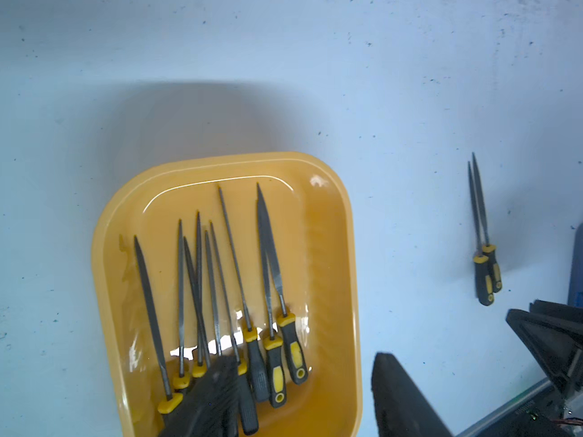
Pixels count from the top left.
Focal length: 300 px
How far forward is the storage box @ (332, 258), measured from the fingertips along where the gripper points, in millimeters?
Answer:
142 mm
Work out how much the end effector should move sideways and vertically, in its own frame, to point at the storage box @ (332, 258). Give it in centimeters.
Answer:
2.1 cm right / 6.9 cm down
